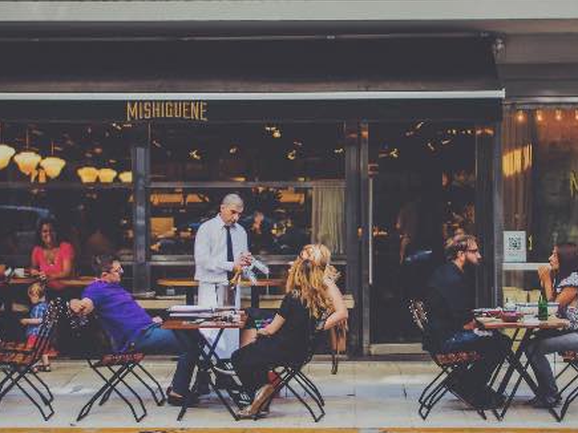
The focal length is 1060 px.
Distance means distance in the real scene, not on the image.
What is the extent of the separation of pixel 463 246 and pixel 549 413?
163 cm

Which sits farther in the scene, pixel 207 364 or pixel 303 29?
pixel 303 29

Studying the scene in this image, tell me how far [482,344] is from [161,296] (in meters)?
4.38

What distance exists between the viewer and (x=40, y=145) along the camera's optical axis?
1228cm

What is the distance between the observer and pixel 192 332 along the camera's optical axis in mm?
9133

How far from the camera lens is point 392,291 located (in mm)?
12214

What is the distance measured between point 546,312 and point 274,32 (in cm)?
434

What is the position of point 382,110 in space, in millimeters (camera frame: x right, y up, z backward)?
(917, 1042, -10501)

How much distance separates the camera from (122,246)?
12.2 m

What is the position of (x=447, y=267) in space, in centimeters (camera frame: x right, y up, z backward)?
(135, -44, -909)

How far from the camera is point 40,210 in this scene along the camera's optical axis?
40.6 feet

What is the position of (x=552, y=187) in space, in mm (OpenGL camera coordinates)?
(2994, 325, -12099)

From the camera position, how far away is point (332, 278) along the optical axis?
29.1 ft

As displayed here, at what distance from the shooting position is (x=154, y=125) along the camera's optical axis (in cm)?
1211

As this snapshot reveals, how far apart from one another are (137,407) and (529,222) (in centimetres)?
510

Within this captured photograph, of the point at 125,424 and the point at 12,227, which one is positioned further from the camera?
the point at 12,227

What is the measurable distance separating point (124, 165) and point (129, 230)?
2.45ft

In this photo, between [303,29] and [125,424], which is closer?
[125,424]

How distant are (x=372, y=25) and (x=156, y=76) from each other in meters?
2.33

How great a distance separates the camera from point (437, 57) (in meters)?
11.2

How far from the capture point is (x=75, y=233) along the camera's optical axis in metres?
12.3
